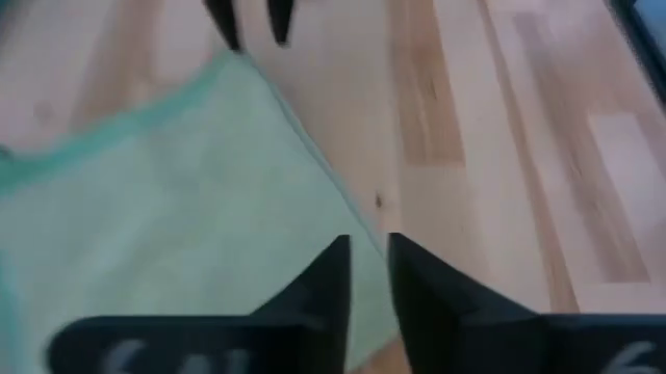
I need to move sideways to line up with the lime green towel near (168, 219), and the move is 4.3 inches left.
Only counting the approach direction, the lime green towel is forward of the fingertip plane by 3.2 inches.
